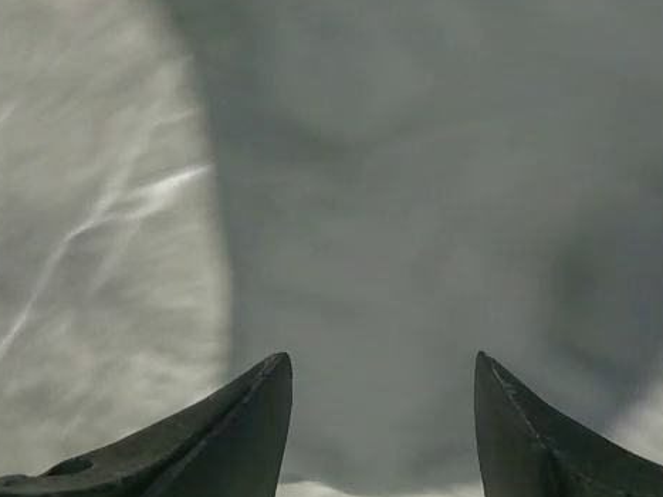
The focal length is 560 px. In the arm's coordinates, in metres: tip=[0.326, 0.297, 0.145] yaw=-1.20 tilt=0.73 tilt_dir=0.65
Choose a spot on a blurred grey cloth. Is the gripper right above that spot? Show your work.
Blurred grey cloth: pixel (474, 216)
Going straight down, the gripper lands at: (454, 290)
Error right in the image ~ 0.009 m
Error up in the image ~ 0.036 m
Image right, in the arm's axes = (cos(yaw), sin(yaw)) = (cos(-1.20), sin(-1.20)) = (0.362, -0.932)
Image up, in the arm's axes = (-sin(yaw), cos(yaw)) = (0.932, 0.362)
Move = error right * image right + error up * image up = 0.009 * (0.362, -0.932) + 0.036 * (0.932, 0.362) = (0.037, 0.005) m
New position = tip + move = (0.326, 0.297) + (0.037, 0.005) = (0.363, 0.302) m
Distance to move = sqrt(0.037**2 + 0.005**2) = 0.037 m
Lined up (within 0.02 m)? 0.037 >= 0.02, so no
